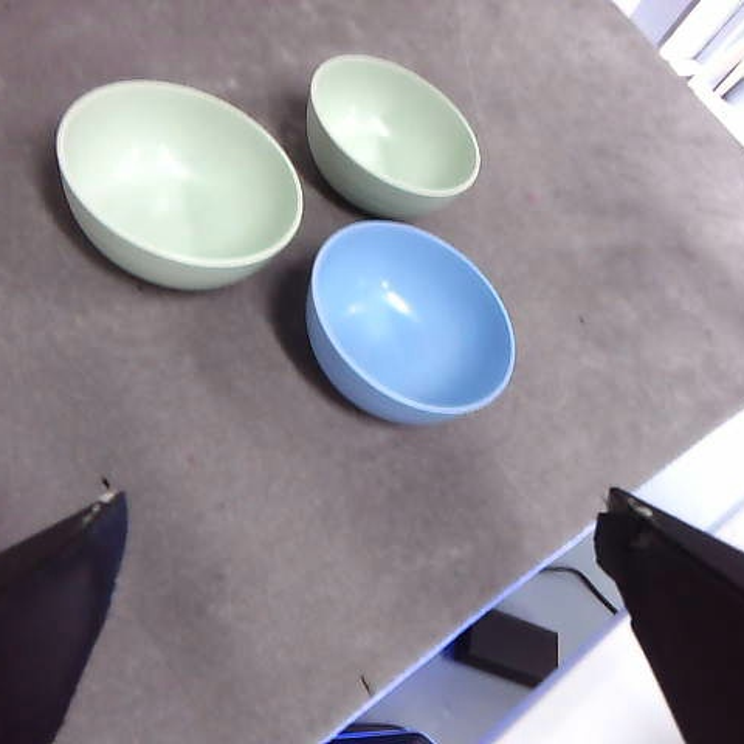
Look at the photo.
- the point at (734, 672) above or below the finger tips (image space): below
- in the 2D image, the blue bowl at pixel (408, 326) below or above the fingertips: above
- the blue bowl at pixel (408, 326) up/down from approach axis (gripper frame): down 0.066 meters
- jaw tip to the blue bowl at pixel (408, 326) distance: 0.352 meters
